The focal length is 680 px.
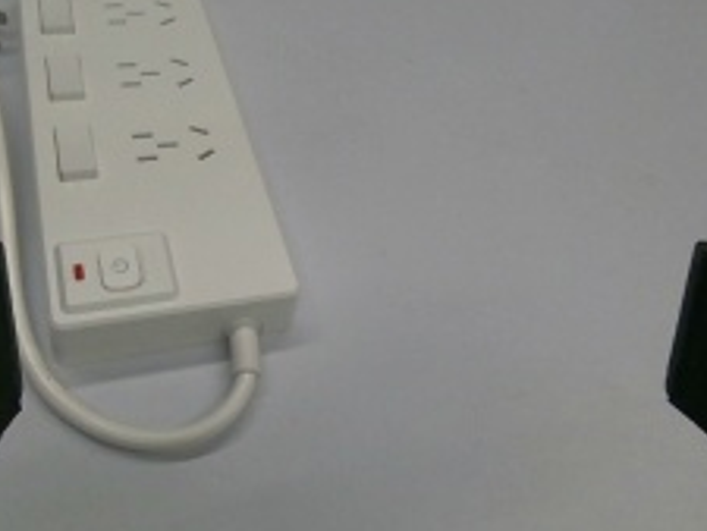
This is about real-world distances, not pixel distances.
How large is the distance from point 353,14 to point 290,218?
0.161 meters

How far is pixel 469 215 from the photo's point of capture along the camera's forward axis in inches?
12.29

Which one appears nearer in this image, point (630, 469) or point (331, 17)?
point (630, 469)

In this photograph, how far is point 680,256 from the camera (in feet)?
1.048

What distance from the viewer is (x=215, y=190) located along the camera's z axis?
10.09 inches

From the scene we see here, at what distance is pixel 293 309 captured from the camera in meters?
0.245

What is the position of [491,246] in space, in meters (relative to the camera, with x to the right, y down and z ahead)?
(0.060, -0.008, 0.303)

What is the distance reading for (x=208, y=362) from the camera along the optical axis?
0.239 meters

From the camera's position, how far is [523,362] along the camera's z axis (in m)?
0.270

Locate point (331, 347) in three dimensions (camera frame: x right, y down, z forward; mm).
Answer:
(-9, 30, 255)

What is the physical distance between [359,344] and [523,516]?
8.1 cm

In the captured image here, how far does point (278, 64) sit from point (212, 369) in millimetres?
178

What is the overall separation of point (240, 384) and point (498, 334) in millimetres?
108

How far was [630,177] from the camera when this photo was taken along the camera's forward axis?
0.350 m

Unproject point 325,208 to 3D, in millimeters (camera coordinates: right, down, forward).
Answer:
(-13, -25, 296)

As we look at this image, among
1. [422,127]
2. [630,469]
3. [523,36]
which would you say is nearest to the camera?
[630,469]

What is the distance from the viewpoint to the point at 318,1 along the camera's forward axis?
0.388m

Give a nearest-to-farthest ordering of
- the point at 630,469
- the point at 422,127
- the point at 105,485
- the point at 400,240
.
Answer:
the point at 105,485 → the point at 630,469 → the point at 400,240 → the point at 422,127

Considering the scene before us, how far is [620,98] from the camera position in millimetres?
391

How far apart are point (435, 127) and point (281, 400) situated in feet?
0.563

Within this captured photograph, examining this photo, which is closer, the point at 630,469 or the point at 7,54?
the point at 630,469

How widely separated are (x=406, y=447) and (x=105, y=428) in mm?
101

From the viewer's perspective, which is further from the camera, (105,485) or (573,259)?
(573,259)
